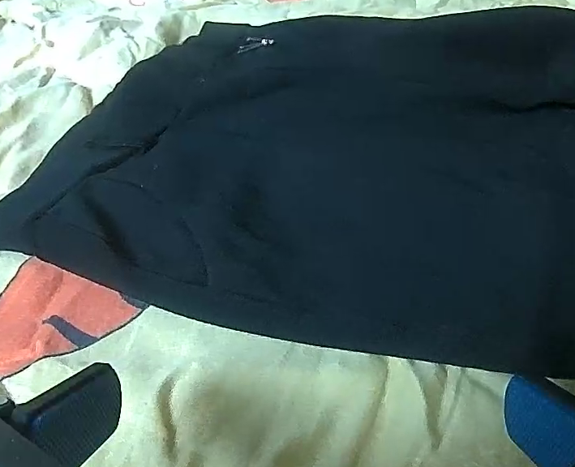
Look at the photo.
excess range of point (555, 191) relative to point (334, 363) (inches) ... 2.2
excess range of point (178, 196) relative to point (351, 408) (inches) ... 3.5
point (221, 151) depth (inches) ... 11.6
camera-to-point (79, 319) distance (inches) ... 8.5
